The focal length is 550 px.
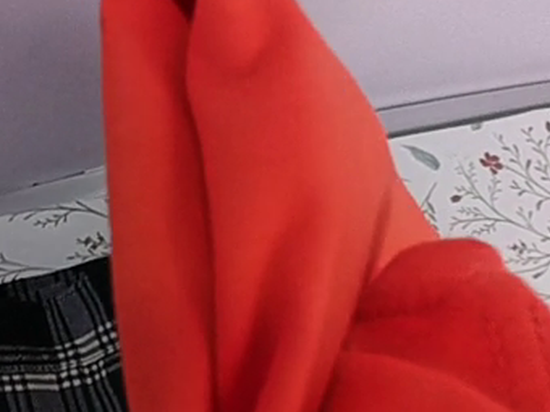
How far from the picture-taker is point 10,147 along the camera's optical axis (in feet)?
0.978

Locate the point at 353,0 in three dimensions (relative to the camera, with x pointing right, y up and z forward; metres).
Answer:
(0.045, 0.112, 0.288)

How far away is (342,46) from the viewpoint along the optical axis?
32.2 cm

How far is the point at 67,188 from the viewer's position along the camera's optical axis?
0.341 meters

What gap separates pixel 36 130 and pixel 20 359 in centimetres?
13.4

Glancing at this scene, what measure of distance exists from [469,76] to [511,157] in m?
0.069

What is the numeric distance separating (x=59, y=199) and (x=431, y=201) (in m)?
0.248

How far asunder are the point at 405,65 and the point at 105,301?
0.246 m

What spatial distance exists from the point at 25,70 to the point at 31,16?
3.7 cm

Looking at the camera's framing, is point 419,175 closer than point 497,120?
Yes

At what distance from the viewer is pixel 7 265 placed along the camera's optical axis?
0.305 metres

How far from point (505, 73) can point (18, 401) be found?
0.409 metres

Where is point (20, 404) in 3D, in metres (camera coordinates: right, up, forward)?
(-0.114, -0.091, 0.221)

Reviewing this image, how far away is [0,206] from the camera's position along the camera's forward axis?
327 mm

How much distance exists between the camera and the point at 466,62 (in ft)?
1.248

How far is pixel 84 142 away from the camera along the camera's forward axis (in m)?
0.323

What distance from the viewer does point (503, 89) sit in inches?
16.96

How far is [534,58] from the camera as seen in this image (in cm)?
40.6

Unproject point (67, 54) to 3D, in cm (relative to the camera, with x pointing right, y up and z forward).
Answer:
(-10.1, 7.6, 25.2)
